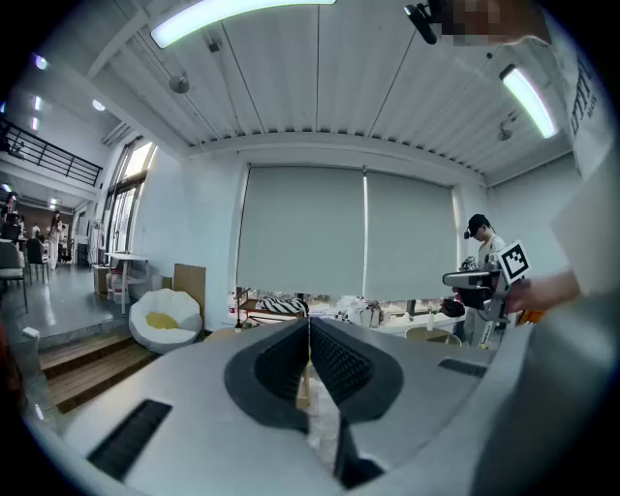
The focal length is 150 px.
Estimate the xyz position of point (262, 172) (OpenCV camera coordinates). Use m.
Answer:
(-0.707, -1.113, 1.983)

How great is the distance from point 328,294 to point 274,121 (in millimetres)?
2371

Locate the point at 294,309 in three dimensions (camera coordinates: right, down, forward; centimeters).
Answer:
(-14.5, 61.1, 137.8)

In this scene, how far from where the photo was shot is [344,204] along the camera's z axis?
192.7 cm

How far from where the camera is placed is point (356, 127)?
155.8 cm

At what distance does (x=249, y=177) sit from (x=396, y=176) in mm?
2242

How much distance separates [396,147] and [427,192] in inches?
35.11

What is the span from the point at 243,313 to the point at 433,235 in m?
2.965

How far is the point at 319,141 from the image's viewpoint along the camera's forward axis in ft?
5.532

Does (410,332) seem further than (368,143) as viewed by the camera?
No

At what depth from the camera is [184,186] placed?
5.910 ft

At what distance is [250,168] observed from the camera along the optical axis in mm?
1993

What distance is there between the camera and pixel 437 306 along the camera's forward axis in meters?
1.275

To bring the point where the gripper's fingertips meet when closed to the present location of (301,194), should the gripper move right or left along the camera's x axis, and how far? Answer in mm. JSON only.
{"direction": "left", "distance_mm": 117}

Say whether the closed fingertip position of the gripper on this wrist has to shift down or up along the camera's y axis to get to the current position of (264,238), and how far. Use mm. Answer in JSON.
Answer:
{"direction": "up", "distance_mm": 174}

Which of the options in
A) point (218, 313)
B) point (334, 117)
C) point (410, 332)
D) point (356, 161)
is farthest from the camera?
point (356, 161)

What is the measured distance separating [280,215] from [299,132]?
1.200 m

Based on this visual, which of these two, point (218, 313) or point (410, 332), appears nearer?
point (410, 332)

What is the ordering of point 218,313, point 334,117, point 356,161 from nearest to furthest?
point 334,117 < point 218,313 < point 356,161

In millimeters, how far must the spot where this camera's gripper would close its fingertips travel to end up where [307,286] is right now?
1822

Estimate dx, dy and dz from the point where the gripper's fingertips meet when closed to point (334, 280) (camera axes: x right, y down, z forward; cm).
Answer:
(31.8, 37.5, 176.3)

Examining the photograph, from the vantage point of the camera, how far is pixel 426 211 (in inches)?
74.81

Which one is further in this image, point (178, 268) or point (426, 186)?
point (426, 186)

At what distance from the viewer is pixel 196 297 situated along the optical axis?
1.660 m

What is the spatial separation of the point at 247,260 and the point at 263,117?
189.0 centimetres

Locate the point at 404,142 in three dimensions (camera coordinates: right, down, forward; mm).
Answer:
(1386, -1538, 1653)

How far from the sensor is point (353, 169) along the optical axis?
1958mm
